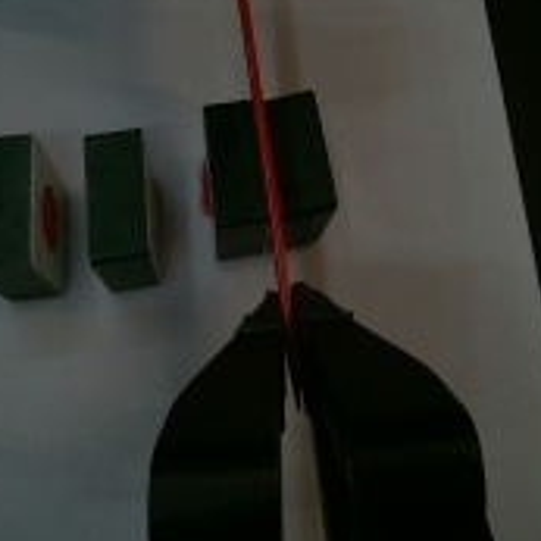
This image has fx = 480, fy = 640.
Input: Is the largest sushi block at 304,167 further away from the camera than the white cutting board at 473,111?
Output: No
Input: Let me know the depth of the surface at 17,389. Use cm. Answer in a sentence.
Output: The depth of the surface at 17,389 is 17.9 centimeters.
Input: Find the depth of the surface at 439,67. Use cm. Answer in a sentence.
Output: From where the picture was taken, the surface at 439,67 is about 21.5 centimeters away.
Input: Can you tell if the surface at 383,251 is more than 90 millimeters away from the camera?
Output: Yes
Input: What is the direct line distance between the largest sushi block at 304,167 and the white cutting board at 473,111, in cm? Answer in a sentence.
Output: The direct distance between the largest sushi block at 304,167 and the white cutting board at 473,111 works out to 9.7 centimeters.
